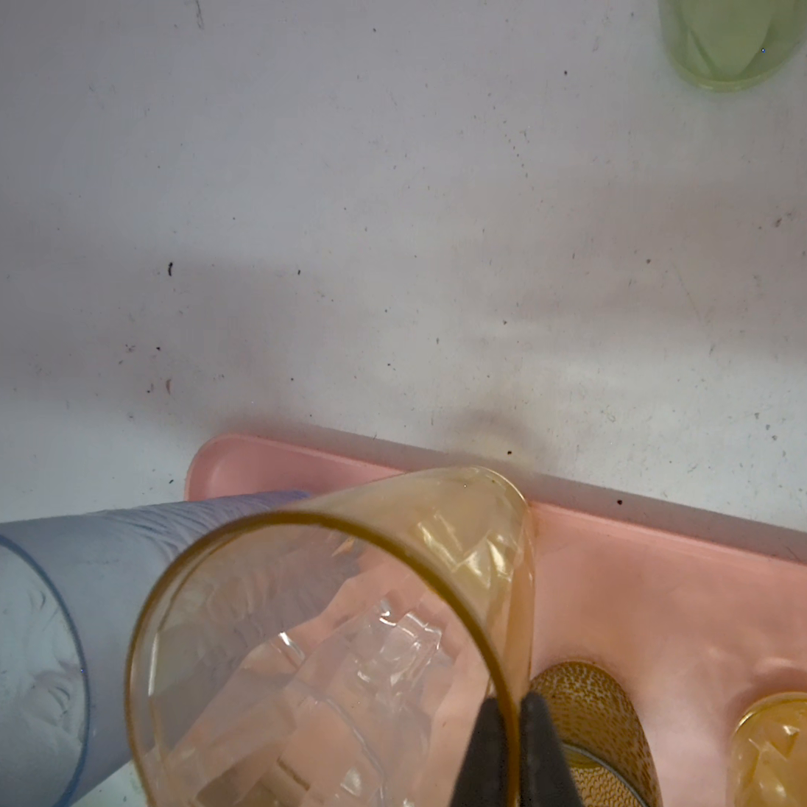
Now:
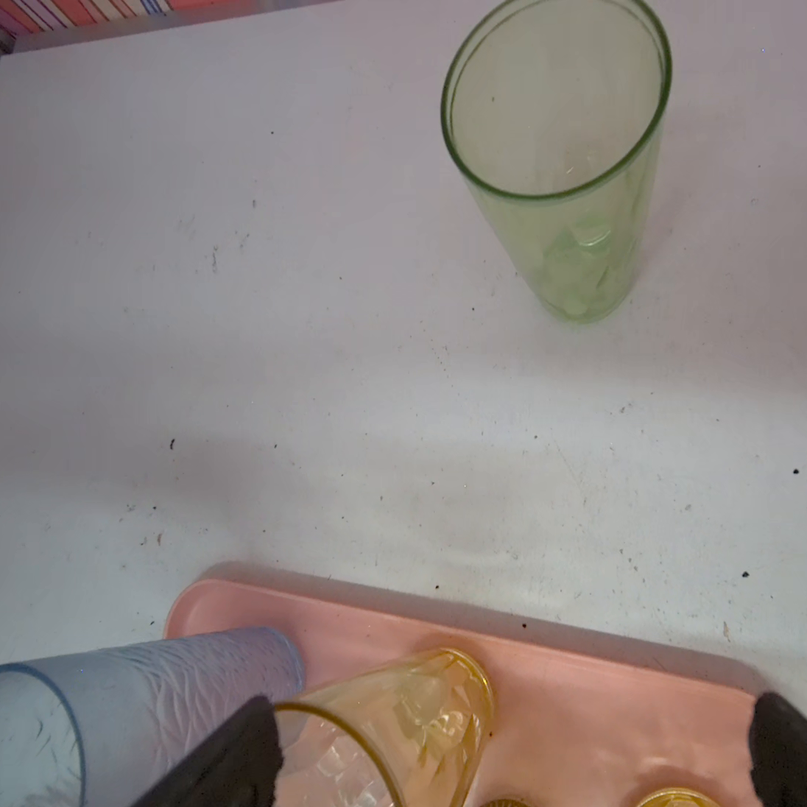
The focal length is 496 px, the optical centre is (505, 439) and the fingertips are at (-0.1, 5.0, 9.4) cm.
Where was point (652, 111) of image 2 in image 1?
out of view
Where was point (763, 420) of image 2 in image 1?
out of view
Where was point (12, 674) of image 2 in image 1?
out of view
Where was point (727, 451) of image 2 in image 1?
out of view
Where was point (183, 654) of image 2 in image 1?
[205, 519]
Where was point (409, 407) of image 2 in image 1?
[472, 219]
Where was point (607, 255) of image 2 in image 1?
out of view
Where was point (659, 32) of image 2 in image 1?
out of view
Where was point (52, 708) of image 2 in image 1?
[37, 585]
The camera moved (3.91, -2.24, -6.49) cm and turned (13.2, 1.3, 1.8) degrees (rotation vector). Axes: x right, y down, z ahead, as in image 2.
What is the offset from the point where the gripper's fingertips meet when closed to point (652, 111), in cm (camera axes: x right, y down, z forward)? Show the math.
In image 1: out of view, so can't triangulate
Depth by eye ≈ 17.8 cm
Right of the camera ≈ 5.3 cm
Down from the camera ≈ -11.1 cm
Offset = (right, down, depth) − fingertips = (5.3, -11.1, 17.8) − (-0.1, 5.0, 9.4) = (5.4, -16.1, 8.4) cm
If I closed now, would that point be between the fingertips? no
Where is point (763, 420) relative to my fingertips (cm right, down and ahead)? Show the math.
In image 1: out of view, so can't triangulate
Depth by eye ≈ 27.2 cm
Right of the camera = (x − centre x) × depth ÷ focal length = (763 − 505) × 27.2 ÷ 496 = 14.1 cm
Down from the camera = (y − centre y) × depth ÷ focal length = (420 − 439) × 27.2 ÷ 496 = -1.0 cm
Offset = (right, down, depth) − fingertips = (14.1, -1.0, 27.2) − (-0.1, 5.0, 9.4) = (14.2, -6.0, 17.8) cm
If I closed now, would that point be between the fingertips? no
